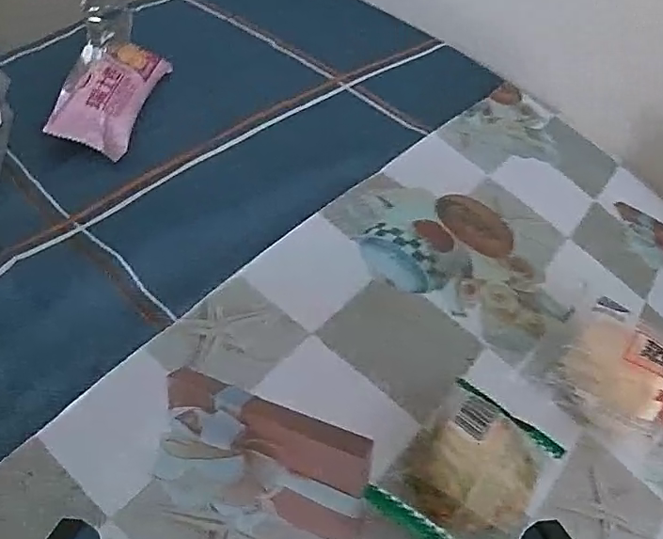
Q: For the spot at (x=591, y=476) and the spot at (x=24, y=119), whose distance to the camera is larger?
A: The spot at (x=24, y=119).
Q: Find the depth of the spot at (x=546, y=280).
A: 0.329 m.
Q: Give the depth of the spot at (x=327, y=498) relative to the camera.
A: 0.220 m.
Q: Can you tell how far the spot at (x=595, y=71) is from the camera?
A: 0.432 m.
